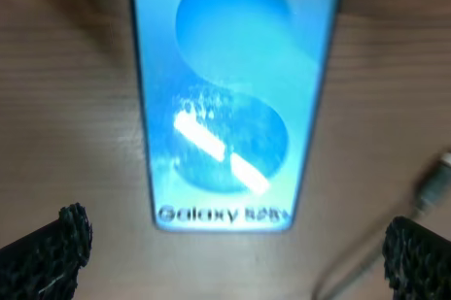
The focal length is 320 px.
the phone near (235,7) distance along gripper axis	1.9 inches
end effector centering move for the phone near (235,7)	0.0 inches right; 2.4 inches up
